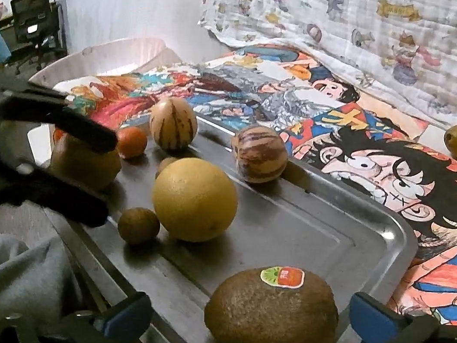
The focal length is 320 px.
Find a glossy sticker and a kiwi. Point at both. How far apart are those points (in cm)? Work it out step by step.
Glossy sticker: at (282, 277), depth ~ 14.9 cm
Kiwi: at (273, 324), depth ~ 13.6 cm
Offset across the image ~ 2.0 cm
Depth offset = 14.9 - 13.6 = 1.3 cm
Straight-line distance = sqrt(offset across the image**2 + depth offset**2) = sqrt(2.0**2 + 1.3**2) = 2.4 cm
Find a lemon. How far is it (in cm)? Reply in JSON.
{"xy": [195, 200], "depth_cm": 19.5}
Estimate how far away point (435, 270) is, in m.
0.203
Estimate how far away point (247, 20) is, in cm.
61.3
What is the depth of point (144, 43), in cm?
102.9
